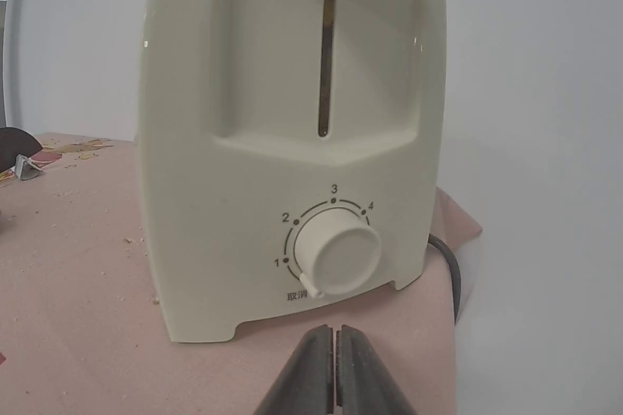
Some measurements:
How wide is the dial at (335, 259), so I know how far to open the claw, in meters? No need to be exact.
0.03
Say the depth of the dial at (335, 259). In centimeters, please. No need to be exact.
9
